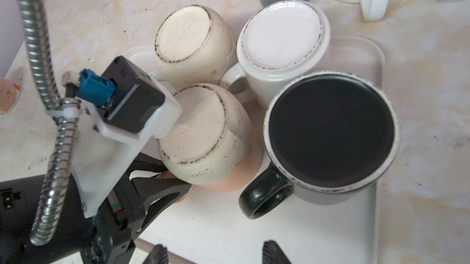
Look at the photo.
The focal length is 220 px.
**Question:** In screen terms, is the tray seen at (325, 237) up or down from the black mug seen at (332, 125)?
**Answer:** Down.

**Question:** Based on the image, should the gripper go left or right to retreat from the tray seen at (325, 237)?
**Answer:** Left.

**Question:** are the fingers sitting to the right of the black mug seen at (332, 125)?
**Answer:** No.

